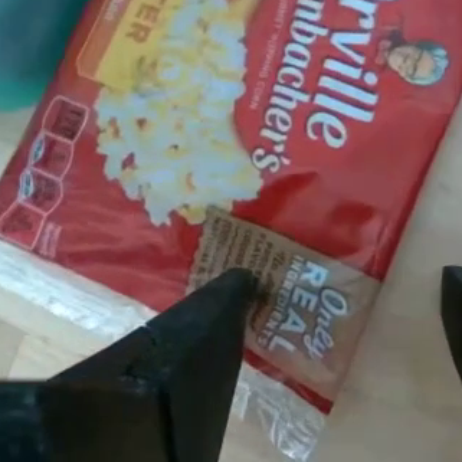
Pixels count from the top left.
**What is the lateral distance, with direction, from the gripper tips to the popcorn bag @ (235, 130)?**
left 2.5 centimeters

**Suppose you drive the end effector forward by 2.9 centimeters. Would you still come up short of the popcorn bag @ (235, 130)? Yes or no?**
no

**Robot, how far up or down in your own frame do you need to shift to line up with the popcorn bag @ (235, 130)?**
up 3.4 centimeters

